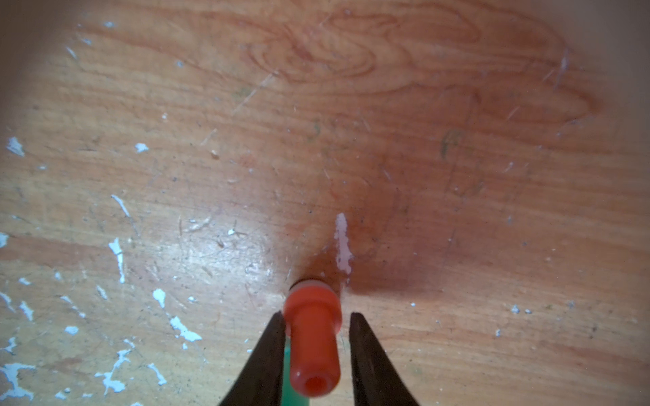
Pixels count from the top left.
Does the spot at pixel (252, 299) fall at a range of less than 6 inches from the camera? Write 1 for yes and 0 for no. 1
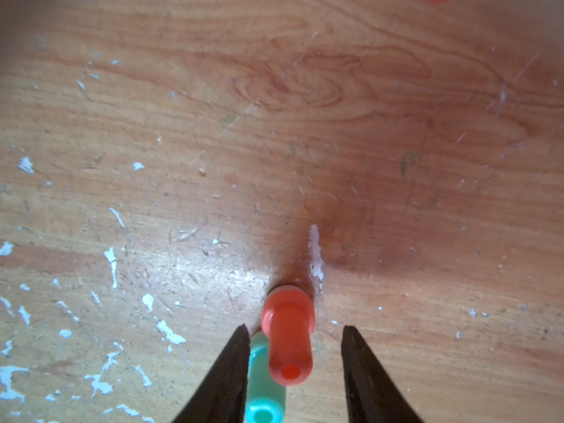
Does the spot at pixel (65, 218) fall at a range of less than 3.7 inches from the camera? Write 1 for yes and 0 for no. 0
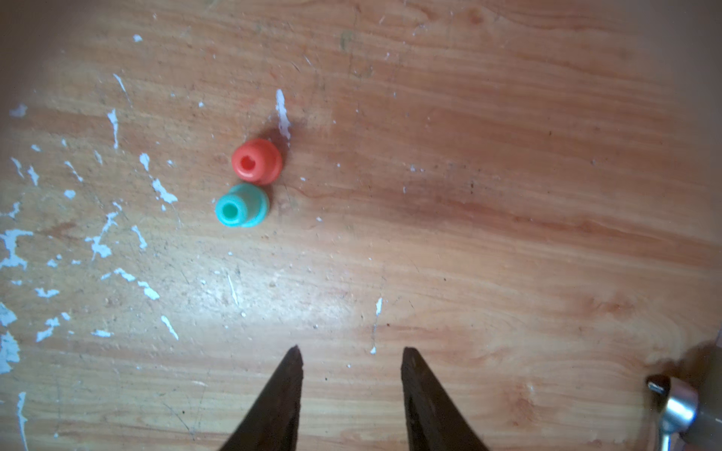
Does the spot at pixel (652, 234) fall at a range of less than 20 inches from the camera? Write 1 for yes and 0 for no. 1
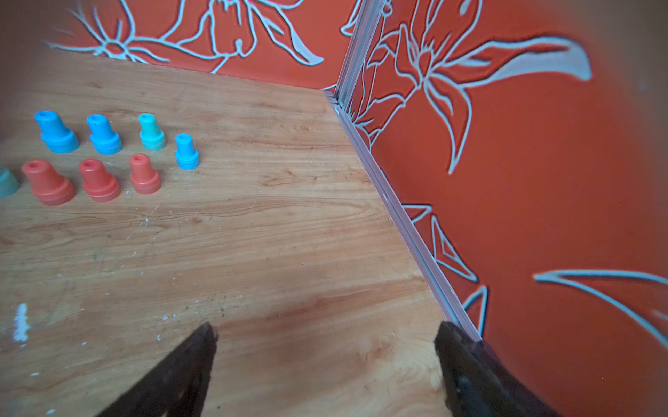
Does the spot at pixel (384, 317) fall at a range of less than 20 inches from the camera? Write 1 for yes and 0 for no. 1
